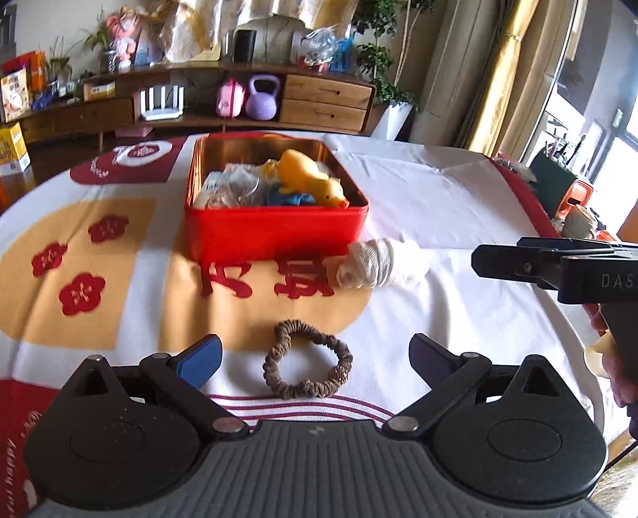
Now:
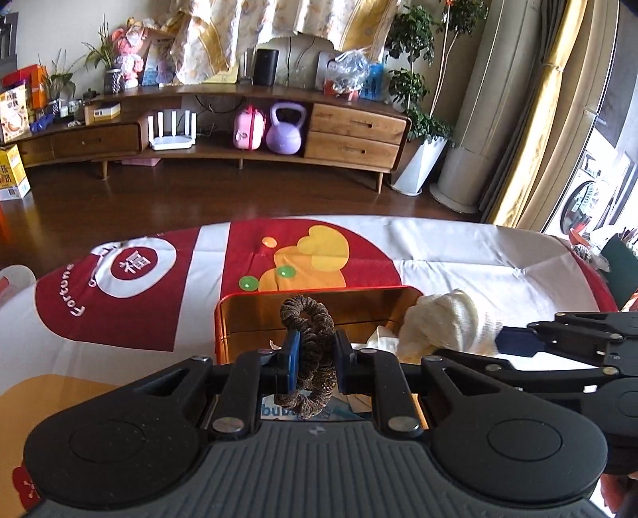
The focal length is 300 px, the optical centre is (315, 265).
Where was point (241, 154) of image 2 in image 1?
[223, 121]
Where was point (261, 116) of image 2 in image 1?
[241, 88]
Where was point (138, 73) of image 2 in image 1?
[130, 54]
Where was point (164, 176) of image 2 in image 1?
hidden
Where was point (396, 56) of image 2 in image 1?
[362, 32]
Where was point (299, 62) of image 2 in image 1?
[275, 41]
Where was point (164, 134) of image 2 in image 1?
[155, 107]
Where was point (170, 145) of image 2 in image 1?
[160, 115]
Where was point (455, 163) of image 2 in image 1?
[421, 127]
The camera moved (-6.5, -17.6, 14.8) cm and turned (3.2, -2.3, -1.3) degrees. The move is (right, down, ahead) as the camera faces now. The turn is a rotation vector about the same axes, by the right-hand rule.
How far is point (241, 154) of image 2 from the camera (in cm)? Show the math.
Match in image 1: (223, 121)
Lens distortion: too large to triangulate
Depth by eye ≈ 137.8 cm
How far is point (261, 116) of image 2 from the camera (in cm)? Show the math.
Match in image 1: (241, 88)
Lens distortion: too large to triangulate
Depth by eye ≈ 130.7 cm
